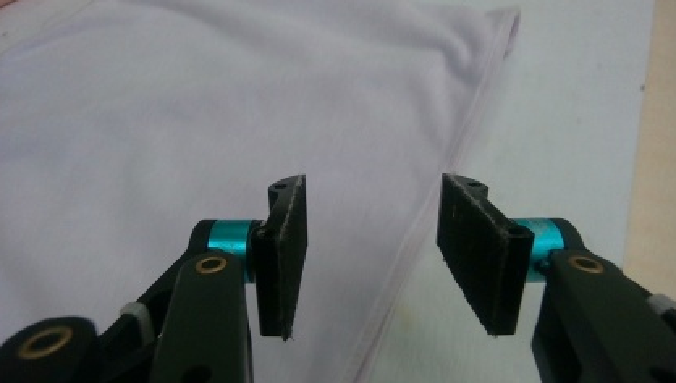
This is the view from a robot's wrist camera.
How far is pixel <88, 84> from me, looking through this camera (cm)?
25.8 centimeters
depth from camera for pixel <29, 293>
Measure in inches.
6.4 inches
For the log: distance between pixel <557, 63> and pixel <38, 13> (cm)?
45.3 centimeters
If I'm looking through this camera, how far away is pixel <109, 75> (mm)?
262 millimeters
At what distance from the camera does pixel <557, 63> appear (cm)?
22.1 centimeters
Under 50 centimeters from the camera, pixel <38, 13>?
Yep
